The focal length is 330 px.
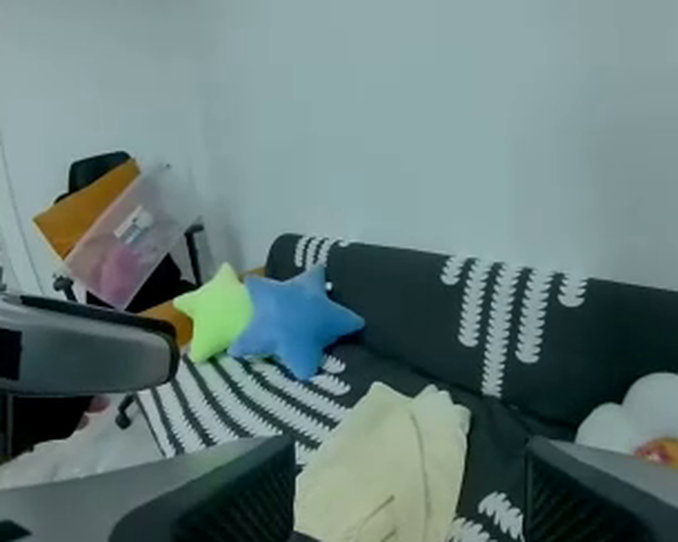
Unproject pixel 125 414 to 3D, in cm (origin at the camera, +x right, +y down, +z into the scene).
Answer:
(-95.3, 61.0, 132.9)

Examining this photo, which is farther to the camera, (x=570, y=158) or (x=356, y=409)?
(x=356, y=409)

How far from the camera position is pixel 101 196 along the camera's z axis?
1.39 meters

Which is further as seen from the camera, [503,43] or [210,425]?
[210,425]

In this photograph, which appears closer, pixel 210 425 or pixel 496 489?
pixel 496 489

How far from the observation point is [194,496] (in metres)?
0.06

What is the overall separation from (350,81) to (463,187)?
0.44m

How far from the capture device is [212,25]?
1323 millimetres

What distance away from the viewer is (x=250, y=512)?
0.222ft

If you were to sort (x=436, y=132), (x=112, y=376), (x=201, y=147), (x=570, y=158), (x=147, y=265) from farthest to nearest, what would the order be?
(x=201, y=147)
(x=147, y=265)
(x=436, y=132)
(x=570, y=158)
(x=112, y=376)

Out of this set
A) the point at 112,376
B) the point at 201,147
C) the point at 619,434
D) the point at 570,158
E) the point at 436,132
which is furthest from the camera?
the point at 201,147

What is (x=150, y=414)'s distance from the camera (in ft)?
2.81

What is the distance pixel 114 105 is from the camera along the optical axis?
1498mm

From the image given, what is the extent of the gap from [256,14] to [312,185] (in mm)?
684

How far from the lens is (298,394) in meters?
0.78

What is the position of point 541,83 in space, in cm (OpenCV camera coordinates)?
(34.4, -34.1, 48.0)

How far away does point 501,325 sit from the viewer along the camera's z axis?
60.3 centimetres

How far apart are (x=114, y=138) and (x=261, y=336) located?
4.628 feet

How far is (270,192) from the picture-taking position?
4.333 feet

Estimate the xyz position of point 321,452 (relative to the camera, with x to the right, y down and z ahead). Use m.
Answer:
(-0.043, 0.344, 0.598)

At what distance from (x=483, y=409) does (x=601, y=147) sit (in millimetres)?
548

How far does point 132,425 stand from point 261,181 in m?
1.19

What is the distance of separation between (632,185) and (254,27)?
129.2 cm
